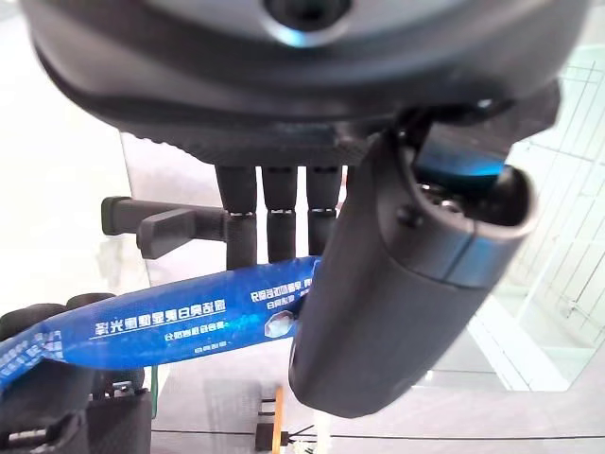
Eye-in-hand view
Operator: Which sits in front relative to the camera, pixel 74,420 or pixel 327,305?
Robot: Pixel 327,305
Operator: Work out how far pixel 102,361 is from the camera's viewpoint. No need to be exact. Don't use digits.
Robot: One hundred two millimetres
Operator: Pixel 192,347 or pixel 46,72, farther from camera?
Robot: Pixel 192,347
